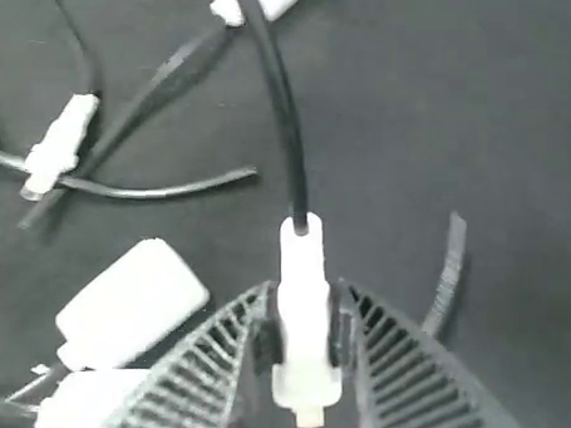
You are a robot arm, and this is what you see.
> If you nudge a selection box from the corded plug located at x=138, y=300 to the small white plug located at x=52, y=158 on this image using arrow keys, do you press left or right?
left
> Hit the corded plug located at x=138, y=300 sideways toward the nearest side edge of the frame. Which way is that, right or left?
left
